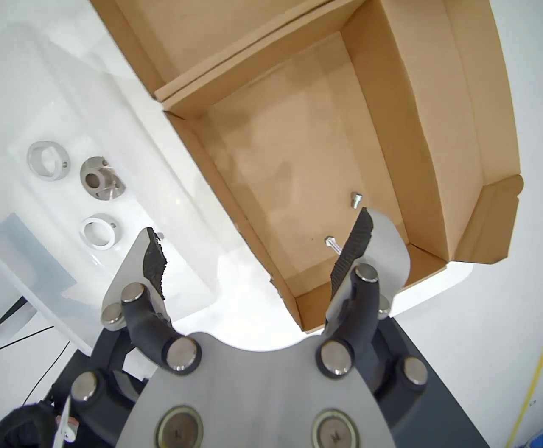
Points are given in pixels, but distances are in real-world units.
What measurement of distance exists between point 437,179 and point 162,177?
1.066 ft

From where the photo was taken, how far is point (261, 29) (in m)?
0.163

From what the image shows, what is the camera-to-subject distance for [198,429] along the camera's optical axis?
0.044 meters

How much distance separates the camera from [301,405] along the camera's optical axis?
0.156 feet

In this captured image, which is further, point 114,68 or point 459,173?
point 459,173

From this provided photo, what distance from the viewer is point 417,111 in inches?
7.31

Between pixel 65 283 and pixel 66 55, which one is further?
pixel 65 283

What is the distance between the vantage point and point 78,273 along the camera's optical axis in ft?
1.011

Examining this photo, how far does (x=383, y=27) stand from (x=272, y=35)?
0.336 feet

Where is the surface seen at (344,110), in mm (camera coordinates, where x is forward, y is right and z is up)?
(243, 104, 130)

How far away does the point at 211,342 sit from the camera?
61 millimetres

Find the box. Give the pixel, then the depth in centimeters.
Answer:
(425, 106), 18.9 centimeters

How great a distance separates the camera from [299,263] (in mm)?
309

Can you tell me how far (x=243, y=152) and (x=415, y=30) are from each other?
0.213 meters

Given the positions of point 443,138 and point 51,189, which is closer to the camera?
point 443,138

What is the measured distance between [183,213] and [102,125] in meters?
0.141

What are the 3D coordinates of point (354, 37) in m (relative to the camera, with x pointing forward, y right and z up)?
(0.201, 0.101, 0.189)

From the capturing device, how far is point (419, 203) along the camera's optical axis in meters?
0.246
